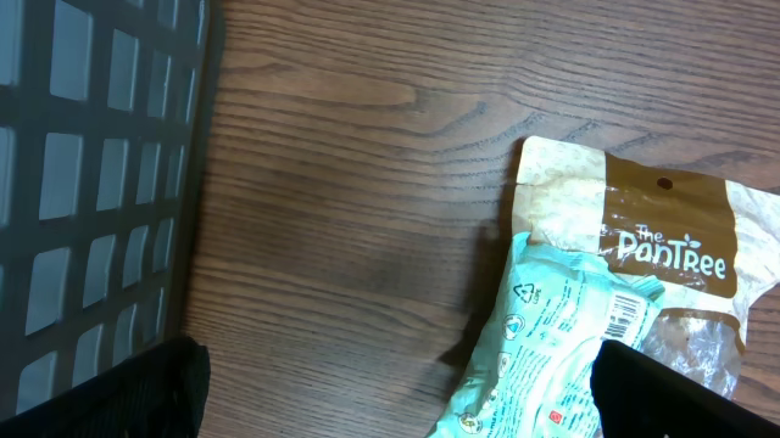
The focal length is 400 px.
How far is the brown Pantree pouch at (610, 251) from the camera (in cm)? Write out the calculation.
Physical size ≈ 13.0 cm
Opposite edges: (513, 221), (756, 297)
Apparent size = sqrt((756 - 513)^2 + (297 - 221)^2) = 255 px
Distance from the camera = focal length * physical size / apparent size = 400 * 13.0 / 255 = 20.4 cm
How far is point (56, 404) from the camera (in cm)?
6.4
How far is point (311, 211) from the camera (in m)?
0.238
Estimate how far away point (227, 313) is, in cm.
24.9
